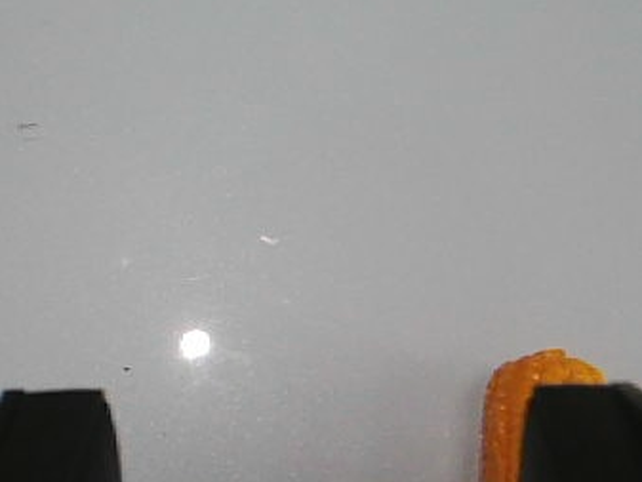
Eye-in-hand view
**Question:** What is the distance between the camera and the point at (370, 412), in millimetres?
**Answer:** It's about 369 mm away.

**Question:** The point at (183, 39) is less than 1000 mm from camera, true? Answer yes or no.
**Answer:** Yes.

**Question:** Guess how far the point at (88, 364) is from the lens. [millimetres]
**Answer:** 387 mm from the camera.

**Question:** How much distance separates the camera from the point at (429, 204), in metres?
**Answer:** 0.429 m or so.

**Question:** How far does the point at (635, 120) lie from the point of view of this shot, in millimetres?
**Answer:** I'd say 454 mm.

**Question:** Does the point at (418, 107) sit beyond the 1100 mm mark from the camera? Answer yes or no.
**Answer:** No.

